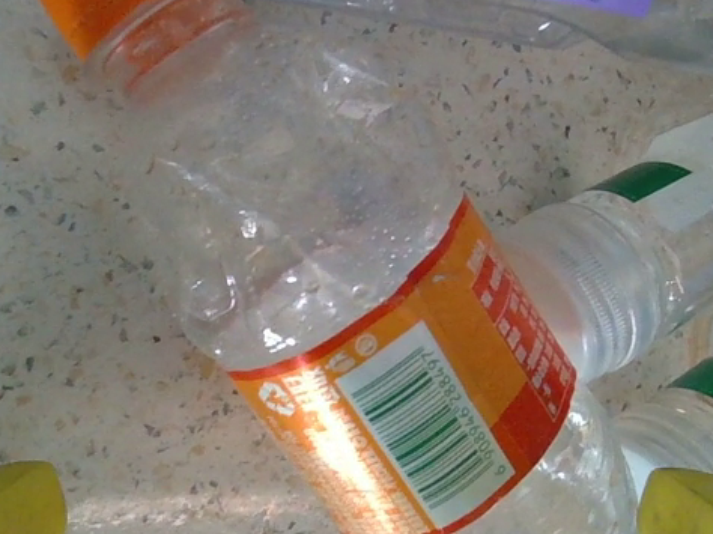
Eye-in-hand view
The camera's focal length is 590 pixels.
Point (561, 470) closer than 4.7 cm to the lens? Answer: no
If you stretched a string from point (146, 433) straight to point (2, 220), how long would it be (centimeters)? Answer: 5.4 cm
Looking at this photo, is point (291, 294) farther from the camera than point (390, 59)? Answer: no
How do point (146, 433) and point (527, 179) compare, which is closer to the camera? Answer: point (146, 433)
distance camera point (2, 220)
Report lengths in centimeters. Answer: 11.3 cm
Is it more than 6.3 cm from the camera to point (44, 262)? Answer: yes
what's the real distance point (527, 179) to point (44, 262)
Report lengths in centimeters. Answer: 12.2 cm
